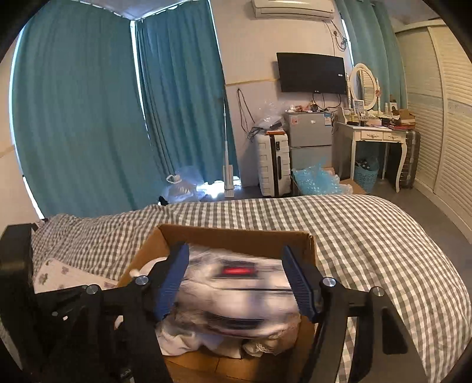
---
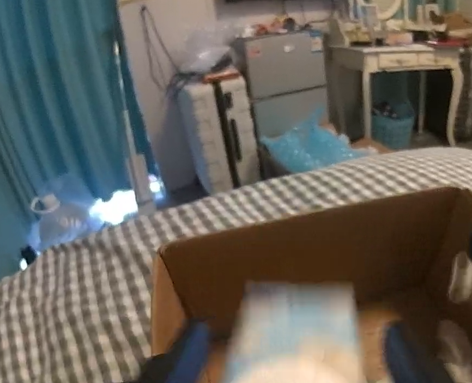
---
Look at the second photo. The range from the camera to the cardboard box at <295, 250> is twenty-one centimetres.
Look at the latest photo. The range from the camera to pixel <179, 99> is one hundred seventy-one centimetres.
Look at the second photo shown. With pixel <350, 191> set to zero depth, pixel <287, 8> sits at one hundred thirty-one centimetres.
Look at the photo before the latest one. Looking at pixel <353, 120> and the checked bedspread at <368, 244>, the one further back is pixel <353, 120>.
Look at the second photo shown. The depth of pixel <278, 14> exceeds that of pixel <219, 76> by twenty-six centimetres.
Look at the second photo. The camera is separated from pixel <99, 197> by one hundred ninety-five centimetres.
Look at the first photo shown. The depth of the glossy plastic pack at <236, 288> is thirteen centimetres.
